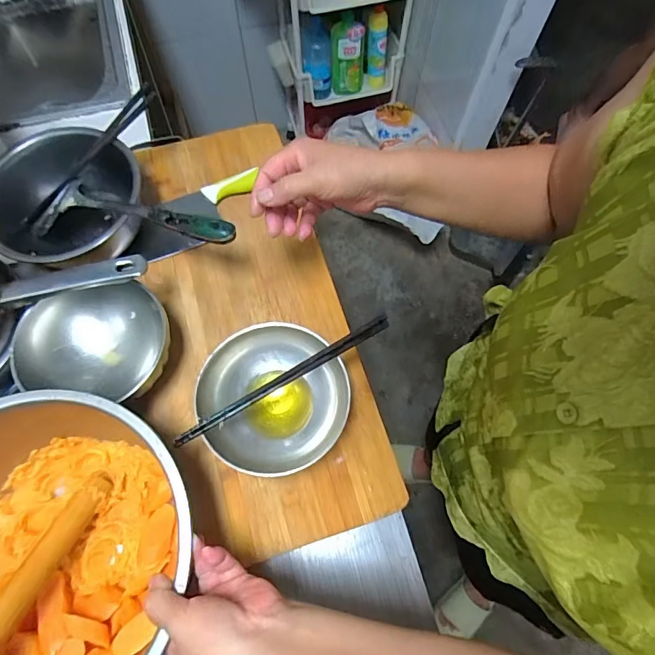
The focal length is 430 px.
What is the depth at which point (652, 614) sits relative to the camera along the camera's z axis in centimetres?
19.9

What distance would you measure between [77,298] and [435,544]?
1062 millimetres

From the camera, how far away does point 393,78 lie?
52.76 inches

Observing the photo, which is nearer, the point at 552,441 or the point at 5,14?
the point at 552,441

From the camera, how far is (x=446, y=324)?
1.428m

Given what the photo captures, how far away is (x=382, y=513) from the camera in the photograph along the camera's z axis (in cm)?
45.3

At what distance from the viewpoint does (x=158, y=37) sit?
3.967 ft

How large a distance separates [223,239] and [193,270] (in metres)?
0.122

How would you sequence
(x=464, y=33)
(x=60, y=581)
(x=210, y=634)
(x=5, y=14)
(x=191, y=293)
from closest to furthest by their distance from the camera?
(x=210, y=634), (x=60, y=581), (x=191, y=293), (x=5, y=14), (x=464, y=33)

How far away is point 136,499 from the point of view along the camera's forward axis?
0.450 meters

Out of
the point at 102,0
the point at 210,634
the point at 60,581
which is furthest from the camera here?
the point at 102,0

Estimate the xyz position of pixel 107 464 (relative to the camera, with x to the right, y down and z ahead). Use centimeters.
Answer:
(-23.3, 14.5, 46.1)

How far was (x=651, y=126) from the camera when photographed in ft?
0.760

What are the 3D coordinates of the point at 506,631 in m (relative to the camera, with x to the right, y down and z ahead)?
(0.427, 0.724, 1.018)

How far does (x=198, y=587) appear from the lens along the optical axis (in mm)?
349

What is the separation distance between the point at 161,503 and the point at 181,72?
1371 mm

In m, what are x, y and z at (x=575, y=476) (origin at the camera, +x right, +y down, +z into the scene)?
(0.141, 0.085, 0.242)

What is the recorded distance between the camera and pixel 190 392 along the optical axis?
0.506m

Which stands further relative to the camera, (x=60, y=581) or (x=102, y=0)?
(x=102, y=0)

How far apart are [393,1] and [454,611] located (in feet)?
5.096

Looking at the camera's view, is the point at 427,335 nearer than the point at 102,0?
No

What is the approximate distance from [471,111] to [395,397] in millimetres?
805

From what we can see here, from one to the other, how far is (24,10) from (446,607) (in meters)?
1.662
